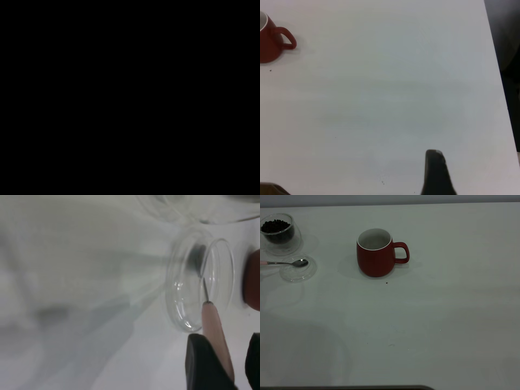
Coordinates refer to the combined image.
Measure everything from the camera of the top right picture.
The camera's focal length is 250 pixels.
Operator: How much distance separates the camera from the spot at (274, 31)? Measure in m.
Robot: Around 0.52 m.
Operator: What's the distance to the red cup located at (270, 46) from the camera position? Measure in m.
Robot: Somewhere near 0.53 m.
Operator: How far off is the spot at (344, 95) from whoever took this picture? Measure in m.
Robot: The camera is 0.53 m from the spot at (344, 95).
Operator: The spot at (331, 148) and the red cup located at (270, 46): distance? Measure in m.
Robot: approx 0.26 m
